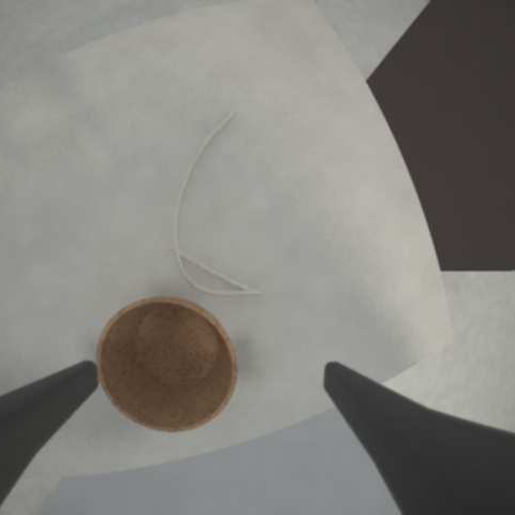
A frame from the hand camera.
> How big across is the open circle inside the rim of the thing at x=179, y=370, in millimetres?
107 mm
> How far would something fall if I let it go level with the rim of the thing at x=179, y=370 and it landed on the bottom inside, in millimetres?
75 mm
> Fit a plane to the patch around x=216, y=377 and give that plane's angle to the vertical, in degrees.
10 degrees
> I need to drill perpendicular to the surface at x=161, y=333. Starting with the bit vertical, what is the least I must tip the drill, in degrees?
0 degrees
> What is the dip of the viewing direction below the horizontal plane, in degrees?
82 degrees
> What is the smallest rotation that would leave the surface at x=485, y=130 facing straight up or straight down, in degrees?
90 degrees
